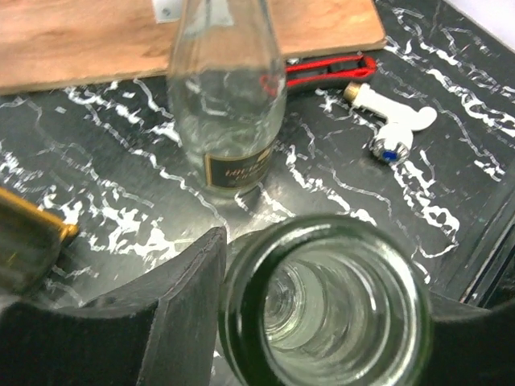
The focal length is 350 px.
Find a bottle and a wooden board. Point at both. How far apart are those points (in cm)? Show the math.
Bottle: pixel (226, 63), depth ≈ 18.3 cm
Wooden board: pixel (63, 43), depth ≈ 36.7 cm
Difference across the image ≈ 22.5 cm
Depth difference = 36.7 − 18.3 = 18.4 cm
Straight-line distance = √(difference across the image² + depth difference²) = √(22.5² + 18.4²) = 29.1 cm
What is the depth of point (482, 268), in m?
0.38
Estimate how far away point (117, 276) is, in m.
0.32
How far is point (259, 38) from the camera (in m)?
0.18
